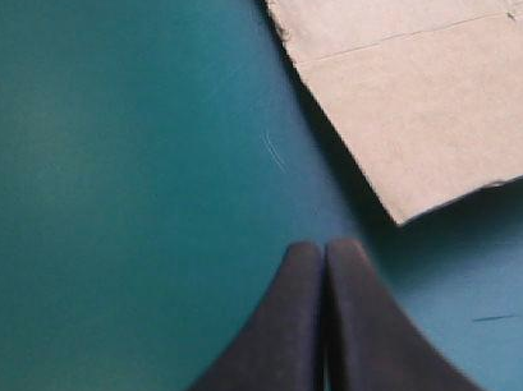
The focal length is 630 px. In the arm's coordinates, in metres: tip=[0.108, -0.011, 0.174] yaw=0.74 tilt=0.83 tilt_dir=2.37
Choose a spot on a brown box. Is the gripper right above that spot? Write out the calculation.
Brown box: at (462, 102)
Going straight down, the gripper lands at: (344, 356)
Error right in the image ≈ 0.048 m
Error up in the image ≈ 0.085 m
Image right, in the arm's axes = (cos(yaw), sin(yaw)) = (cos(0.74), sin(0.74)) = (0.738, 0.674)
Image up, in the arm's axes = (-sin(yaw), cos(yaw)) = (-0.674, 0.738)
Move = error right × image right + error up × image up = 0.048 × (0.738, 0.674) + 0.085 × (-0.674, 0.738) = (-0.022, 0.095) m
Target = tip + move = (0.108, -0.011) + (-0.022, 0.095) = (0.086, 0.084) m
Distance to move = √((-0.022)² + 0.095²) = 0.098 m
Lined up (within 0.02 m)? 0.098 ≥ 0.02, so no
